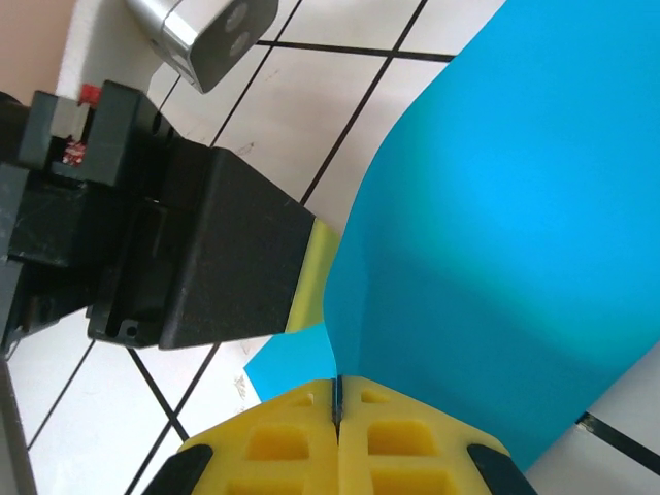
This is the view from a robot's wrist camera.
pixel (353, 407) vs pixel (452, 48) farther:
Pixel (452, 48).
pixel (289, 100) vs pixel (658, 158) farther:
Pixel (289, 100).
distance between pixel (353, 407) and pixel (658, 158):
4.1 inches.
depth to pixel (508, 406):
4.4 inches.
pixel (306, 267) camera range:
4.8 inches.
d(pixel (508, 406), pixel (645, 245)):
2.2 inches.
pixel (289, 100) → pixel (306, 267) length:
5.4 inches.
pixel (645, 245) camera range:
4.1 inches.
